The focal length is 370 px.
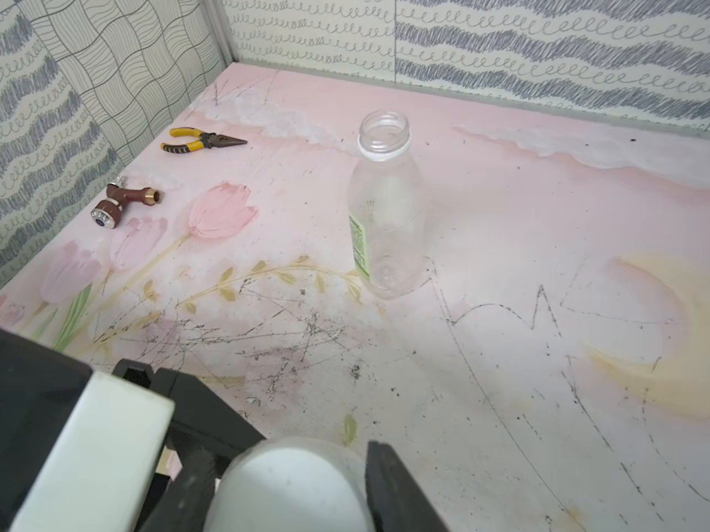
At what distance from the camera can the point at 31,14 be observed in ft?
1.481

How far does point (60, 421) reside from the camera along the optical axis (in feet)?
0.215

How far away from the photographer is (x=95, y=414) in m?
0.070

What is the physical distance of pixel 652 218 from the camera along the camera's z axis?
0.473 m

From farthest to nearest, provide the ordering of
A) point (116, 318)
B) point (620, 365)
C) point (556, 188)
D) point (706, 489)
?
1. point (556, 188)
2. point (116, 318)
3. point (620, 365)
4. point (706, 489)

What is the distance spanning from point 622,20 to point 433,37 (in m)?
0.226

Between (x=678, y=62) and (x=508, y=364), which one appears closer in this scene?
(x=508, y=364)

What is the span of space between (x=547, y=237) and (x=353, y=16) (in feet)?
1.481

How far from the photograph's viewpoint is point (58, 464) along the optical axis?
63mm

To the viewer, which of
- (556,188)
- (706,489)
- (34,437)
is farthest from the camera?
(556,188)

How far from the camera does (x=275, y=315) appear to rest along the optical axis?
0.436 m

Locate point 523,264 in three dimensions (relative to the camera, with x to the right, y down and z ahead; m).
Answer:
(0.179, -0.003, 0.453)

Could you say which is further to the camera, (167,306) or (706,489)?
(167,306)

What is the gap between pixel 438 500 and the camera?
0.336 metres

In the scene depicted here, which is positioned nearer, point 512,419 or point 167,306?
point 512,419

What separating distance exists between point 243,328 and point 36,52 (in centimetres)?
50.4

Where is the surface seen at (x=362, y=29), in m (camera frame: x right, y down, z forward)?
(0.008, -0.377, 0.638)

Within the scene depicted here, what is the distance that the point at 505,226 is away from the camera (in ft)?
1.581

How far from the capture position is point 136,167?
0.610 m

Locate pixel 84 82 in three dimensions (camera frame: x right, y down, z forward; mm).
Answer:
(-455, -288, 546)

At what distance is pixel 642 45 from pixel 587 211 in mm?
206

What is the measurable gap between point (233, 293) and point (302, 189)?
17.9cm

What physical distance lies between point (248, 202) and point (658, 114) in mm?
558
